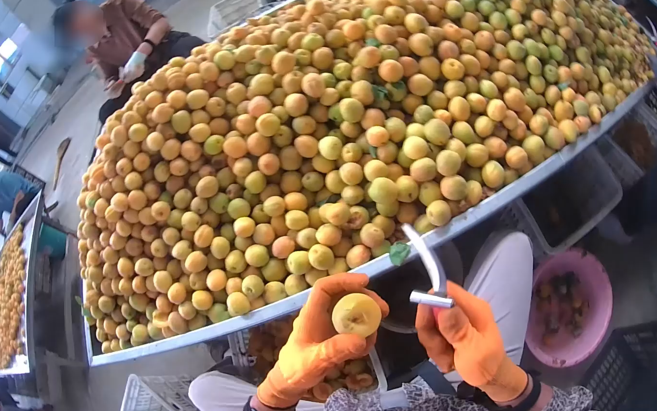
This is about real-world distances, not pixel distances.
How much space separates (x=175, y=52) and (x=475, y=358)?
1524mm

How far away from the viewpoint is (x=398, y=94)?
0.525m

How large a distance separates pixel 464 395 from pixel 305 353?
0.222 m

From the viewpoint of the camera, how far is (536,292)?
711 mm

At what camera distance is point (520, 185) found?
1.484 feet

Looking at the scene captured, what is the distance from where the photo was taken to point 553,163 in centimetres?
44.1

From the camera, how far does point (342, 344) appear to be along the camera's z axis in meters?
0.239

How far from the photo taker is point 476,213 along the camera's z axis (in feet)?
1.517

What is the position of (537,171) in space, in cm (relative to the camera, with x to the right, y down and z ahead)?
(39.0, -5.8, 44.6)

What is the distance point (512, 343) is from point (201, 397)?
0.582 meters

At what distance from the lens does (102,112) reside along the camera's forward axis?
3.419 feet

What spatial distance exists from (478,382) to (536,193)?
0.684 metres

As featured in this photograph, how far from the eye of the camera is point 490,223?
852 mm

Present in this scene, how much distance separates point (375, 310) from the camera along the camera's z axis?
0.854 ft

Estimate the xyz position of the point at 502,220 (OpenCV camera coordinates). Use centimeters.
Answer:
(53.8, 5.1, 80.0)

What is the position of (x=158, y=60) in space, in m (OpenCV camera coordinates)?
(-0.813, -0.700, 1.133)

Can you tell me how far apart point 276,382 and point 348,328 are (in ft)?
0.340

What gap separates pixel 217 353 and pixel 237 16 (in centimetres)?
192.0
